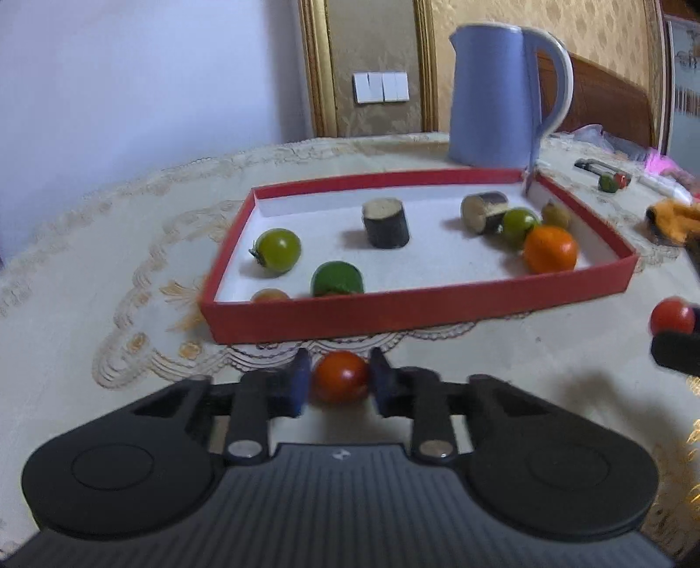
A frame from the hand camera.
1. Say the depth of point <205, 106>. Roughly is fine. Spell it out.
seventy-seven centimetres
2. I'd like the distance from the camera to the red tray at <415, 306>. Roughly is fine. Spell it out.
seventeen centimetres
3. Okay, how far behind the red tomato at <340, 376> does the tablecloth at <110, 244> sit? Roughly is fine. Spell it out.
twenty centimetres
